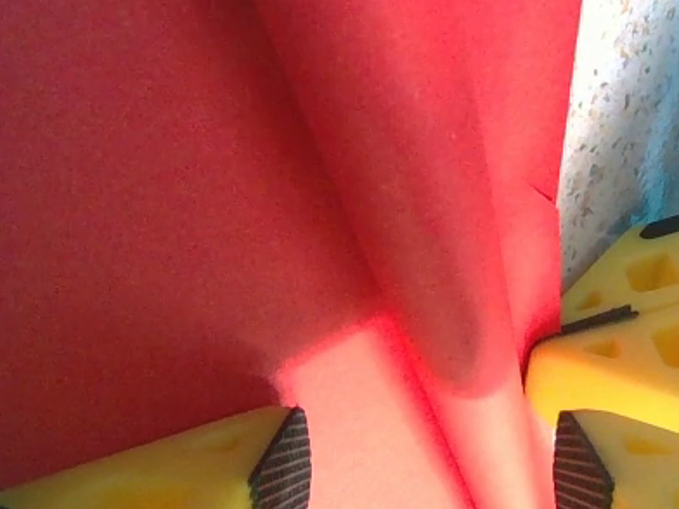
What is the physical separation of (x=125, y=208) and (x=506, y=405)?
2.63 inches

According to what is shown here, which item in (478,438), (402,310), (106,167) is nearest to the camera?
(106,167)

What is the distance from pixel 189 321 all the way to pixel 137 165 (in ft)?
0.067

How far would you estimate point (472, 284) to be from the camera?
0.085m

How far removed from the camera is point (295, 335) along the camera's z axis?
0.303 feet

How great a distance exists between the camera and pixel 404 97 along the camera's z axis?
66 mm

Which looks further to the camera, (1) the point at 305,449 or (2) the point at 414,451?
(2) the point at 414,451

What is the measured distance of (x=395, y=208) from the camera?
75 millimetres

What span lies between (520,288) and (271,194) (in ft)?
0.198

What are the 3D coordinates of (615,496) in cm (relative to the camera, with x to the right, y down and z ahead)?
(2.7, 2.4, 6.5)

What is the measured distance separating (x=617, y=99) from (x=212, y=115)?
90 mm

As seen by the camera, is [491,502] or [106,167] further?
[491,502]

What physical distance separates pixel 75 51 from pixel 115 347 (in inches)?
1.23

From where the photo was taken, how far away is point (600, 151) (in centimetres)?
13.0

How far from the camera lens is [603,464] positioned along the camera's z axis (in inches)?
2.78

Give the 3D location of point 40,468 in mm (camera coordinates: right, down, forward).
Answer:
(-31, 22, 76)

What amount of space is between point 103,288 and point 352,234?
3.3 cm

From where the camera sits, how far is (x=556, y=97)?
0.110 meters

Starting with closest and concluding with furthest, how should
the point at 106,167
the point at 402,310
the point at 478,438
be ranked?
the point at 106,167, the point at 402,310, the point at 478,438

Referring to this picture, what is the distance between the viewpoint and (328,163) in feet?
0.248

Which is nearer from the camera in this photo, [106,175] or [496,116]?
[106,175]

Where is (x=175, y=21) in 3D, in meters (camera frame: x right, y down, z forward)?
(-0.016, -0.022, 0.065)

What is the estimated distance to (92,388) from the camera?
0.248 ft
